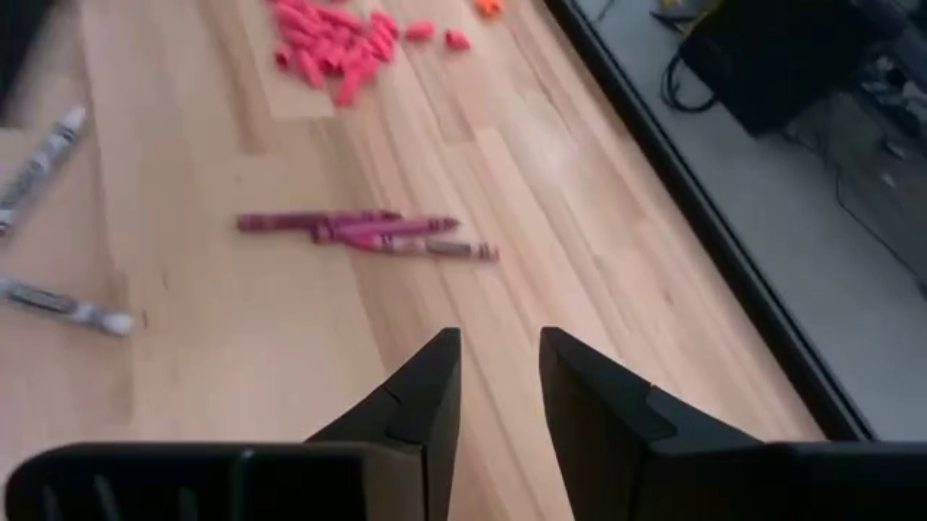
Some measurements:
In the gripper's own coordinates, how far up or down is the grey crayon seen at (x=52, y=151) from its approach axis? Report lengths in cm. Up 2.6 cm.
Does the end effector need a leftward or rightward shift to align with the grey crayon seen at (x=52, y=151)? Left.
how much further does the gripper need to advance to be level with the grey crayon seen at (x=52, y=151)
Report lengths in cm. 14.6 cm.
